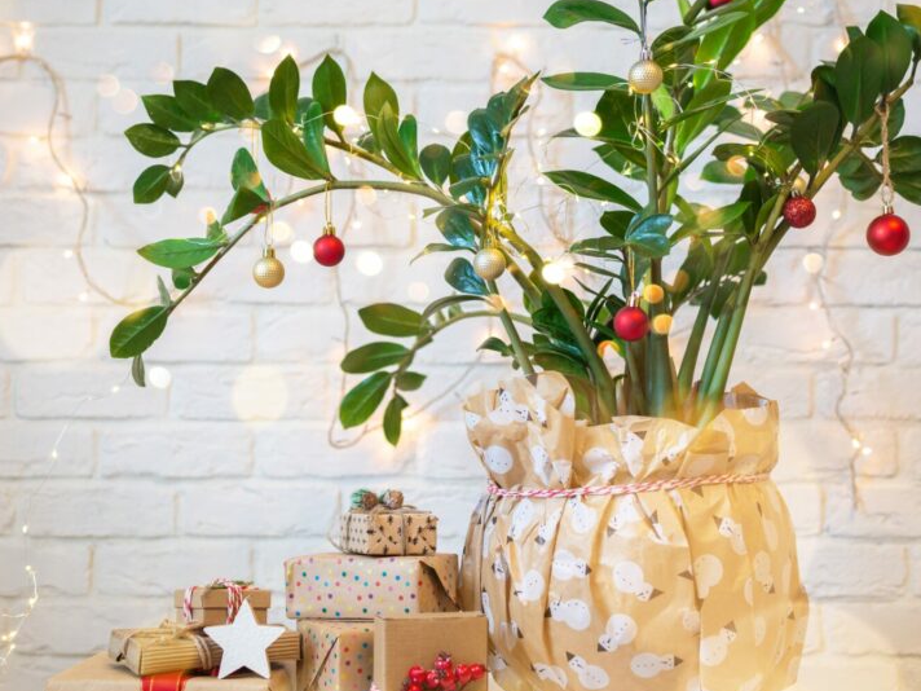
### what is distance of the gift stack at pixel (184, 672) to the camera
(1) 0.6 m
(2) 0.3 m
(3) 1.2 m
3

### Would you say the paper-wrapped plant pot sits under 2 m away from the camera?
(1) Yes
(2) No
1

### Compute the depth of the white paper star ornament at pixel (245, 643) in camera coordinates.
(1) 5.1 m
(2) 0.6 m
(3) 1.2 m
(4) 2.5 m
3

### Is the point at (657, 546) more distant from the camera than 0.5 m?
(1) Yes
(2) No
1

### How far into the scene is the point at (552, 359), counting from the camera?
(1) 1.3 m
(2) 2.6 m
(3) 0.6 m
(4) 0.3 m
1

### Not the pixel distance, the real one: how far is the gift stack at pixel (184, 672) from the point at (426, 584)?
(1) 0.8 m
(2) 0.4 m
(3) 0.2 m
3

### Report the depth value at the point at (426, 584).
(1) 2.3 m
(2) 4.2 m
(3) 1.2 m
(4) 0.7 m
3

